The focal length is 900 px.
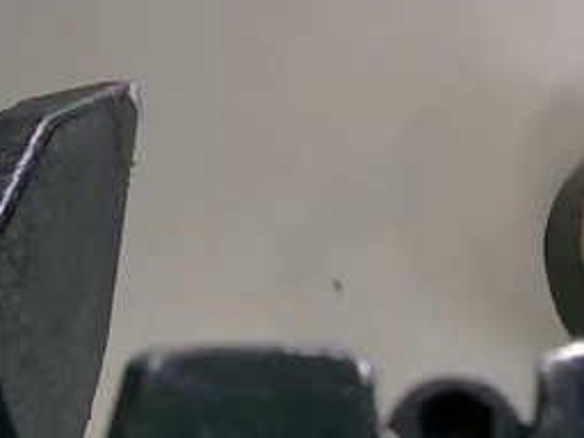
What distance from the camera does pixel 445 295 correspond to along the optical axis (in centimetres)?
15.4

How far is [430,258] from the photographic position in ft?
0.510

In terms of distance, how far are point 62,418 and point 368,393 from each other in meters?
0.033

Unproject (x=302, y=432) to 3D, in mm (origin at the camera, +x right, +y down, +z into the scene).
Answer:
(1, 12, 54)

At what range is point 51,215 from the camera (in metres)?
0.076

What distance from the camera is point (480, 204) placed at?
0.526 feet

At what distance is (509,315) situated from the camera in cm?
15.6

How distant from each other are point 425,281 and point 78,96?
0.266ft

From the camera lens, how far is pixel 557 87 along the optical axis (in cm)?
16.6

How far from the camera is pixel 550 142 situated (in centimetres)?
16.5

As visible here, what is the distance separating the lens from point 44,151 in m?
0.076

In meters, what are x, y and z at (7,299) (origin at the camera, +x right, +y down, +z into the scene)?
(-0.020, 0.006, 0.068)

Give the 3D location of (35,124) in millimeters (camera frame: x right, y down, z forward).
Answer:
(-22, -8, 79)

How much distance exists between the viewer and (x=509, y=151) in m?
0.163
